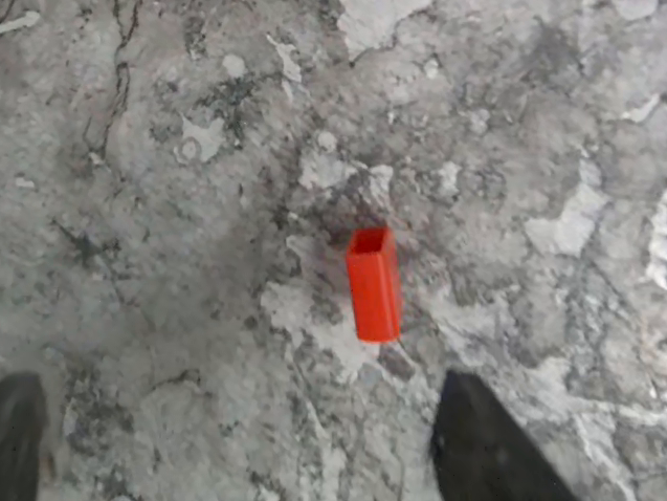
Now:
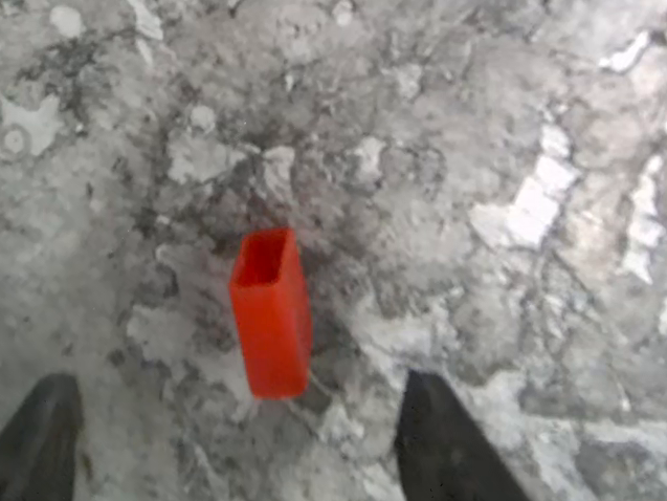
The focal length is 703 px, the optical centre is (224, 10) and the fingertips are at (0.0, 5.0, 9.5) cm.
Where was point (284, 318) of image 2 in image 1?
[383, 298]
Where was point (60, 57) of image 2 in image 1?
[227, 90]
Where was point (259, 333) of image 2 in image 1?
[365, 308]
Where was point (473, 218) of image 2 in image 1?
[528, 229]
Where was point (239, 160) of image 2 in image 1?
[351, 174]
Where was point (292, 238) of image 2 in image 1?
[389, 236]
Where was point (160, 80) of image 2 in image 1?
[297, 111]
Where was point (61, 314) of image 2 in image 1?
[212, 285]
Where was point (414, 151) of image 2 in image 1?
[482, 174]
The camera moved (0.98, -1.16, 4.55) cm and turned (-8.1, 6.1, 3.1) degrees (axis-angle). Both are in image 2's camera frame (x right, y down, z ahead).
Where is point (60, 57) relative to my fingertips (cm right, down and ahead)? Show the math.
In image 1: (227, 90)
Lens distortion: small
With the camera's turn undone = (227, 90) rotated by (8.1, -6.1, -3.1) degrees = (154, -8)
Parallax in x = 154 - 60 = 94 px
Pixels from centre = 154 - 224 = -70 px
Depth = (focal length * move right - pixels from centre * move ahead) / parallax = (703 * 0.98 - (-70) * 4.55) / 94 = (688.94 - (-318.5)) / 94 = 1007.44 / 94 = 10.7 cm
Right of the camera = (x - centre x) * depth / focal length = (60 - 224) * 10.7 / 703 = -2.5 cm
Down from the camera = (y - centre y) * depth / focal length = (57 - 10) * 10.7 / 703 = 0.7 cm
From the fingertips = (right, down, depth) - fingertips = (-2.5, 0.7, 10.7) - (0.0, 5.0, 9.5) = (-2.5, -4.3, 1.2) cm
Between the fingers? no
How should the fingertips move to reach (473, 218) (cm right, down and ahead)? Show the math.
In image 1: (528, 229)
Lens distortion: small
With the camera's turn undone = (528, 229) rotated by (8.1, -6.1, -3.1) degrees = (443, 104)
Parallax in y = 104 - 218 = -114 px
Pixels from centre = 104 - 10 = 94 px
Depth = (focal length * move down - pixels from centre * move ahead) / parallax = (703 * (-1.16) - 94 * 4.55) / (-114) = (-815.48 - 427.7) / (-114) = -1243.18 / (-114) = 10.9 cm
Right of the camera ≈ 3.8 cm
Down from the camera ≈ 3.0 cm
From the fingertips = (right, down, depth) - fingertips = (3.8, 3.0, 10.9) - (0.0, 5.0, 9.5) = (3.8, -2.0, 1.4) cm
Between the fingers? no
